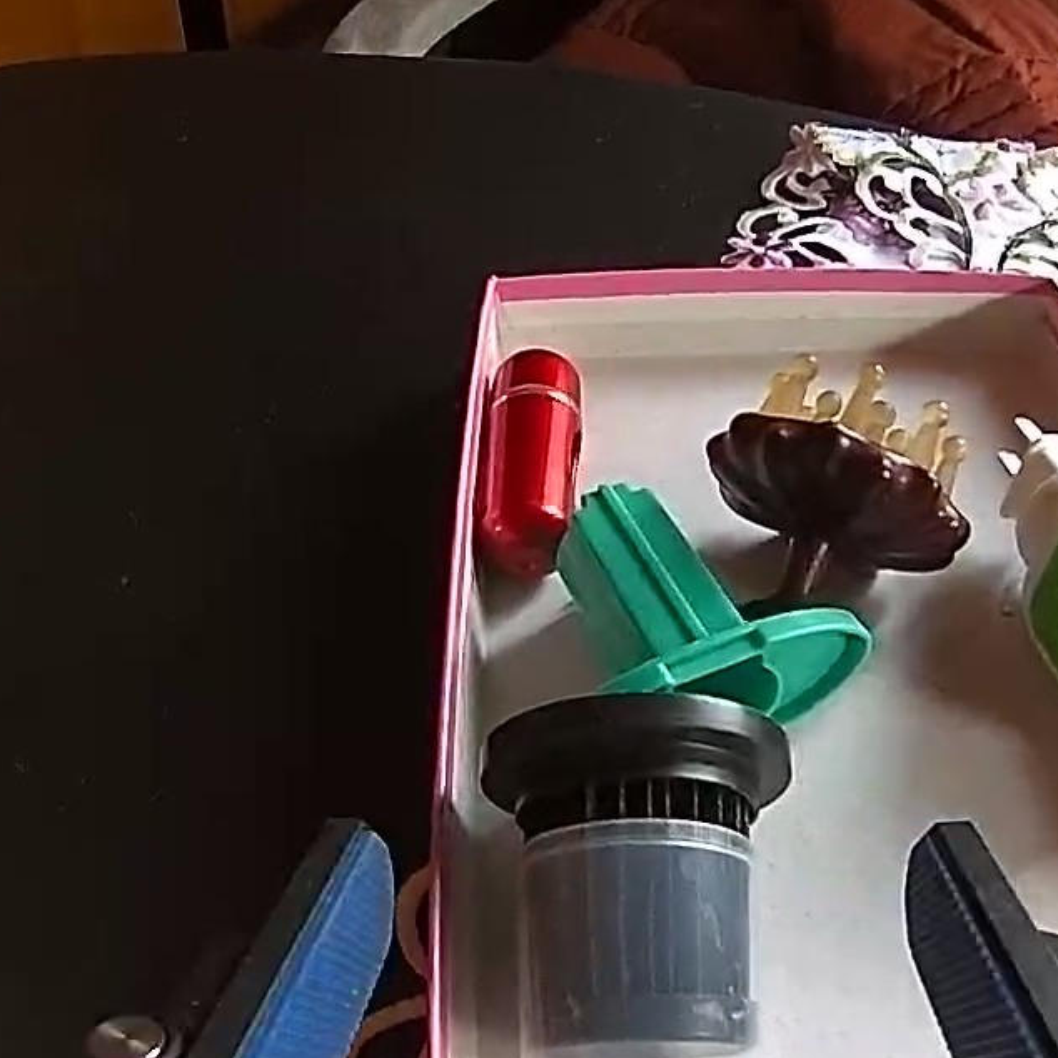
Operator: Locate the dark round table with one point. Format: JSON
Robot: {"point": [2, 399]}
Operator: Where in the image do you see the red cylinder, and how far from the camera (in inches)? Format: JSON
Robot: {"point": [528, 481], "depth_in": 10.2}
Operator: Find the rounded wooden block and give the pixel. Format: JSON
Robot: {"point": null}
